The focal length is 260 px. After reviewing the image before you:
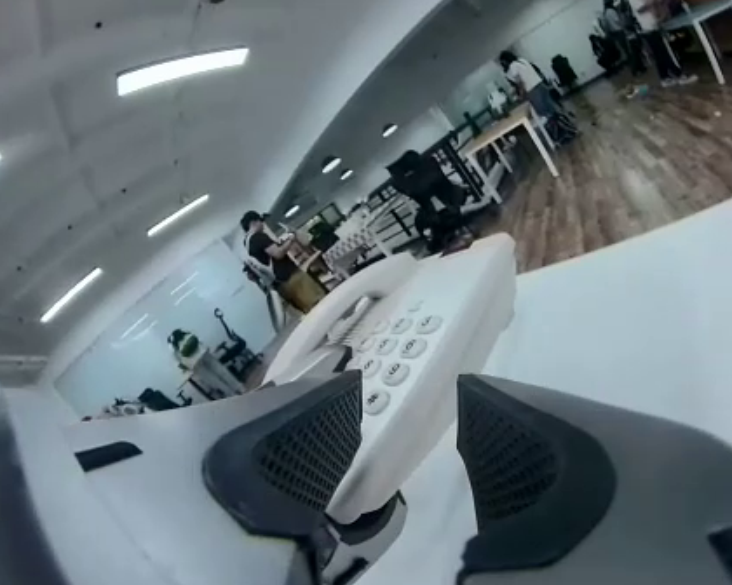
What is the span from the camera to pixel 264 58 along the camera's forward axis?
284.0cm

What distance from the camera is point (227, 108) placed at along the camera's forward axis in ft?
11.50

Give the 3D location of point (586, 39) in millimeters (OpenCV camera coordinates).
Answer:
(4833, -5552, 2952)

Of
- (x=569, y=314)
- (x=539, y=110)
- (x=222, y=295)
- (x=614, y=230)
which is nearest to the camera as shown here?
(x=569, y=314)

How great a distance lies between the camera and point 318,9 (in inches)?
82.53

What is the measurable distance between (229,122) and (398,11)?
351.3 centimetres

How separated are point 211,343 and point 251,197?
3.31m

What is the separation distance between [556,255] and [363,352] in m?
1.66

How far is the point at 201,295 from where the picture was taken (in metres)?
5.09

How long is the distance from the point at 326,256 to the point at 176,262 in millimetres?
3631

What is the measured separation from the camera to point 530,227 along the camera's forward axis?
1.79 m

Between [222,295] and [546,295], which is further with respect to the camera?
[222,295]

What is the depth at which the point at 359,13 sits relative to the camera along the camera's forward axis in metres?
1.95

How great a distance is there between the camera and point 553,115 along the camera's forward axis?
2.45 m

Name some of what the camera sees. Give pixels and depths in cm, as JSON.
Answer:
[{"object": "phone", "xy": [405, 317], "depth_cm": 19.1}]

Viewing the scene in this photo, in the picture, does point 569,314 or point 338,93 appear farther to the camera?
point 338,93

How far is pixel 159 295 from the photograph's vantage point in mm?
4673

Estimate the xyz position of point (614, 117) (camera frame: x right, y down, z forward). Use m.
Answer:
(2.987, -2.036, 1.898)
